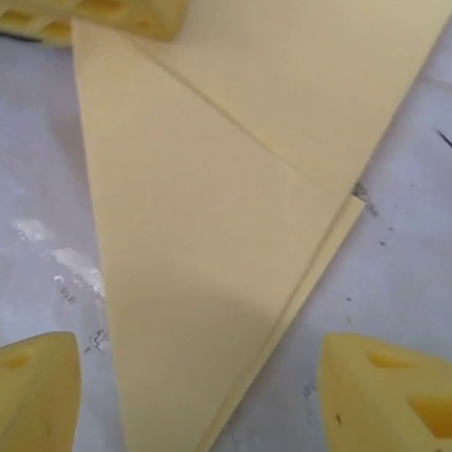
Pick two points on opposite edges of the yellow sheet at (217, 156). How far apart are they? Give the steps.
Physical span ≈ 8.6 cm
Edge pixels: (77, 69), (345, 235)
Span in the image = √((345 - 77)² + (235 - 69)²) = 315 px
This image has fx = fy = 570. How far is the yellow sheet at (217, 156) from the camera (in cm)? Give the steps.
Distance = focal length · physical span / span in the image = 570 · 8.6 / 315 = 15.6 cm
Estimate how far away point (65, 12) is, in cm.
13.5
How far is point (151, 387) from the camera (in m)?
0.140
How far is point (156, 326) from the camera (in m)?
0.145
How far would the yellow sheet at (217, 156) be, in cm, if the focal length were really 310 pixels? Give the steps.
Distance = focal length · physical span / span in the image = 310 · 8.6 / 315 = 8.5 cm
